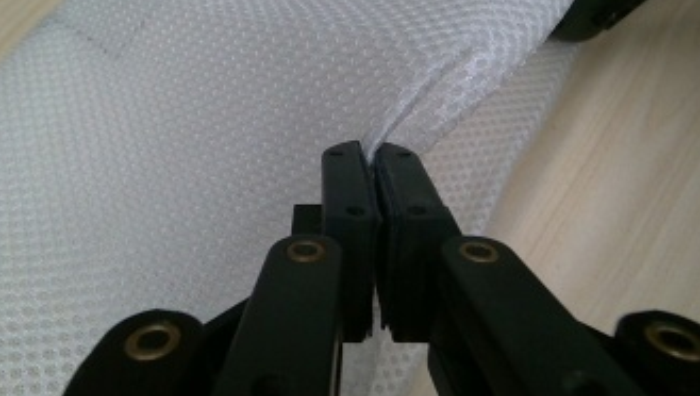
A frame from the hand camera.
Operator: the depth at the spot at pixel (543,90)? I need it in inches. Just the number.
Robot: 7.4
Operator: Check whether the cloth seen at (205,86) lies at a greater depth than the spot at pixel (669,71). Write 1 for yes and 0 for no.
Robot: 0
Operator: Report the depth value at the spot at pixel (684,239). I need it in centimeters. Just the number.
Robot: 18.0
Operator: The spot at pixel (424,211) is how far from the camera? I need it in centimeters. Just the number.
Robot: 8.5
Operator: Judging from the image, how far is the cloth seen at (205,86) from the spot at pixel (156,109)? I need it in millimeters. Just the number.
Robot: 22
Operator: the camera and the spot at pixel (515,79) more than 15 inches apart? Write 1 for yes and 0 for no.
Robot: 0
